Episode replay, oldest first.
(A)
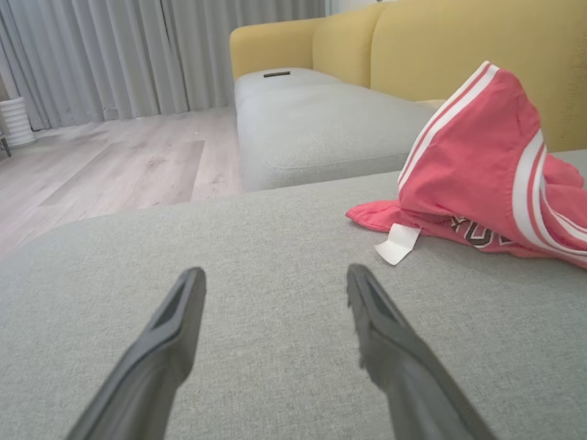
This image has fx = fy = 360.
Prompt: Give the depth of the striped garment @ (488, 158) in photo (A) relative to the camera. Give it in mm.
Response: 290 mm.

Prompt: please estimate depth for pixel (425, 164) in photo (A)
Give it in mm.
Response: 315 mm.

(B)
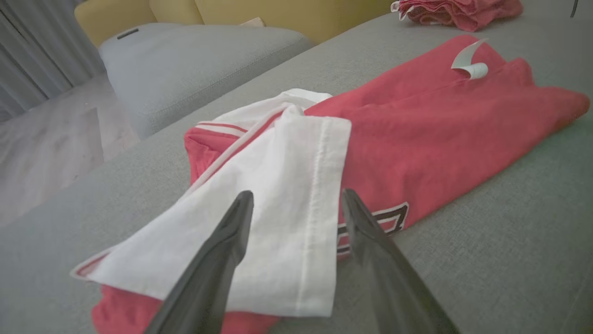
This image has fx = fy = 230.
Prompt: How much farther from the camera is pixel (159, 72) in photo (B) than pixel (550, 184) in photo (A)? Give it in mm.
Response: 299 mm.

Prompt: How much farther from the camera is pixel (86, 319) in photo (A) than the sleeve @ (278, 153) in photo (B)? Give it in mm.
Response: 150 mm.

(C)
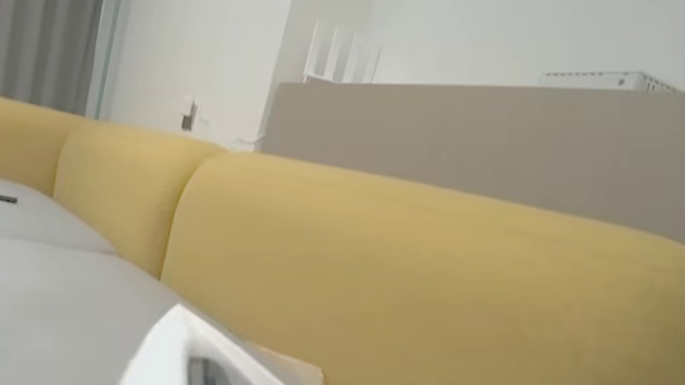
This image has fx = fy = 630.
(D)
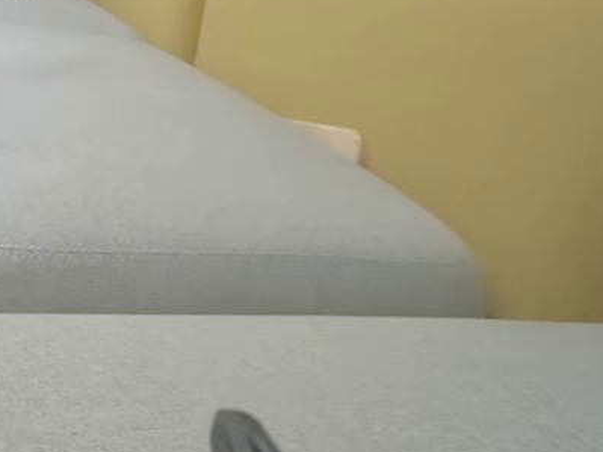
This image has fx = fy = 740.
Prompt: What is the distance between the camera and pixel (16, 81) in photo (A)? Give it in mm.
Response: 3320 mm.

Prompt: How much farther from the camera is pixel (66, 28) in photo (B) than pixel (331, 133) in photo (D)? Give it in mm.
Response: 1238 mm.

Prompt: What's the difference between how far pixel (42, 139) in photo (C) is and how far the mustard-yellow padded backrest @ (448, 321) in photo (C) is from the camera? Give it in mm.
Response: 1638 mm.

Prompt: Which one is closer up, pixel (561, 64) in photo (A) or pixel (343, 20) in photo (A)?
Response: Pixel (561, 64) in photo (A).

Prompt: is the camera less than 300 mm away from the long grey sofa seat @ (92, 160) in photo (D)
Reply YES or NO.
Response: NO.

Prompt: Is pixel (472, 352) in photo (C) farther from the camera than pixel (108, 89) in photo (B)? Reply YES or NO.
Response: NO.

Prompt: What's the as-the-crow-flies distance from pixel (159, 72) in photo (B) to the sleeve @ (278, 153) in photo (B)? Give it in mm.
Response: 679 mm.

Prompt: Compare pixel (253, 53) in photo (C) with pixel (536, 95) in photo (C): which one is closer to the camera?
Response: Pixel (536, 95) in photo (C).

